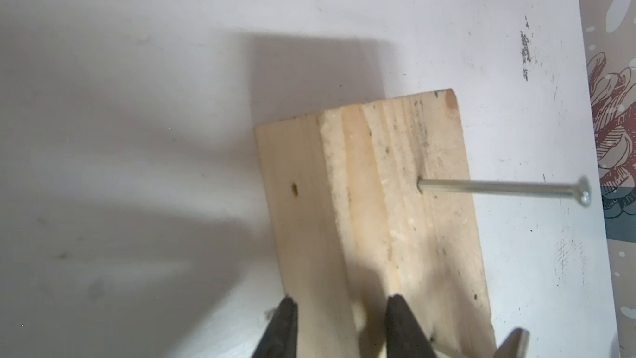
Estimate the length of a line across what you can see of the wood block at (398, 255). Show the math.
True span ≈ 8.5 cm
Edges: (281, 275), (479, 242)
Span in pixels = √((479 − 281)² + (275 − 242)²) = 201 px
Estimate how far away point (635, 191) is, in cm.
51.9
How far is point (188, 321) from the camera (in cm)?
9.5
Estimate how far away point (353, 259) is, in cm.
9.1
